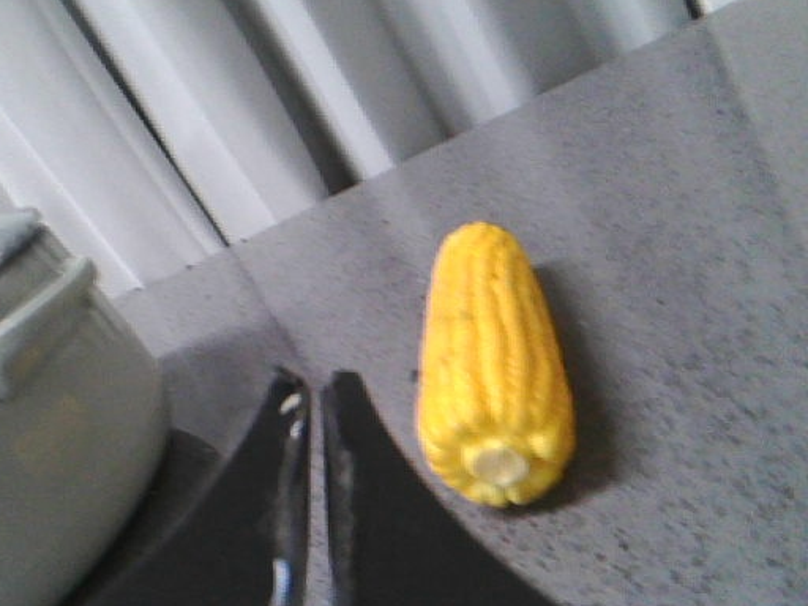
the corn seen at (494, 415) camera range: 242 millimetres
the corn seen at (494, 415) side relative to gripper (left/right): right
